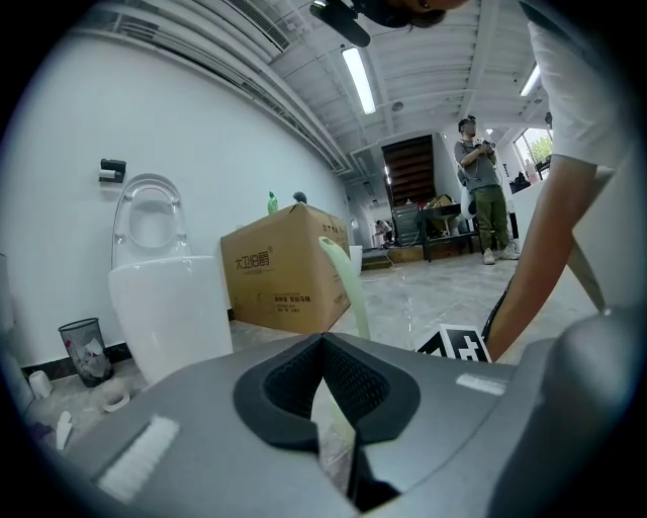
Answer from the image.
Prompt: Where along the depth axis is the spot at (243, 181), counting from the camera? [m]
Response: 1.32

Prompt: Estimate the true distance between the spot at (424, 330) and the spot at (289, 253). [m]
Response: 0.72

Prompt: Give the 3D distance separating the spot at (243, 181) and the spot at (304, 169). [m]
Response: 1.44

Prompt: Could you tell me how far apart the spot at (212, 335) and the spot at (394, 230) really are? [m]
Response: 3.49

Prompt: Depth to the spot at (307, 174), please. [m]
Response: 2.51

Prompt: What's the depth to the spot at (424, 330)? [m]
Response: 0.56

Prompt: The spot at (212, 335) is how far from the camera? [m]
Response: 0.34

Prompt: I want the depth gap: how far behind the spot at (289, 253) is the spot at (304, 169)? [m]
Response: 1.68

